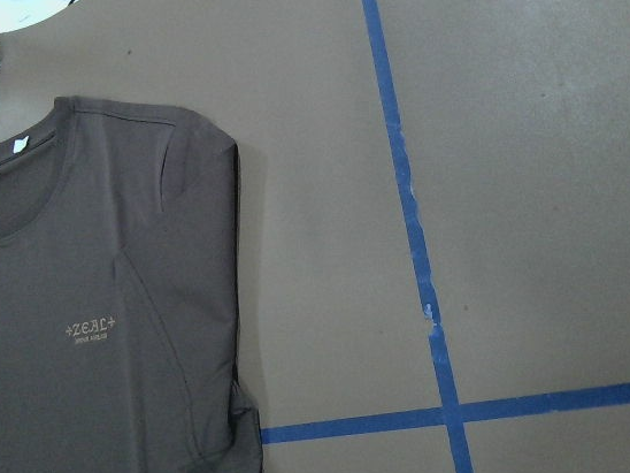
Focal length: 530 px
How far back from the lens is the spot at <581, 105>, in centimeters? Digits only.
29.4
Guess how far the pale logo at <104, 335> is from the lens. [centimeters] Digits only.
43.0
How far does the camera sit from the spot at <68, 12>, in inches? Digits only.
19.9
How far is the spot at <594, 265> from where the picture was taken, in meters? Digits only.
0.281
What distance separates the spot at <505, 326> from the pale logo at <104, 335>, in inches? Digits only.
12.1
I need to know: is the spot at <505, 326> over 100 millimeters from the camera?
Yes
